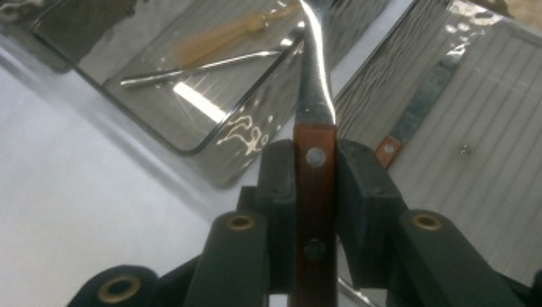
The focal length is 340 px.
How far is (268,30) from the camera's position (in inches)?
11.59

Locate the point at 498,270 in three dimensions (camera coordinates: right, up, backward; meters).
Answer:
(0.141, -0.072, -0.206)

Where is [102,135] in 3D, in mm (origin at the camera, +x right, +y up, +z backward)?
(-135, 15, -277)

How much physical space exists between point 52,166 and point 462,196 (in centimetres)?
30.4

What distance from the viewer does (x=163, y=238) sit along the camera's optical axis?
241 mm

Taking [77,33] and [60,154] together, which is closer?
[77,33]

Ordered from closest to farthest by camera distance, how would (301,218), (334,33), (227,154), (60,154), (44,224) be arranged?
(301,218)
(227,154)
(334,33)
(44,224)
(60,154)

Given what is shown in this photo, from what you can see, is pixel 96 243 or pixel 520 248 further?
pixel 96 243

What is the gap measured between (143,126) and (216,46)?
0.127 metres

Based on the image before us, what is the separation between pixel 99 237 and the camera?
0.247 meters

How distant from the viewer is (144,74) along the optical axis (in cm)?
29.0

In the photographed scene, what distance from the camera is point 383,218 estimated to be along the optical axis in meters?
0.069

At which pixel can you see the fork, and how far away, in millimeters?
[314, 74], 89 millimeters

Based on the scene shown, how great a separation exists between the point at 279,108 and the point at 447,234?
0.176 meters

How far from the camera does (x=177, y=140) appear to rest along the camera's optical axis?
26.5 centimetres

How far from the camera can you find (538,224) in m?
0.212

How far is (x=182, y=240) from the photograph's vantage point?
0.783 ft

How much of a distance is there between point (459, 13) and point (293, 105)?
169 millimetres
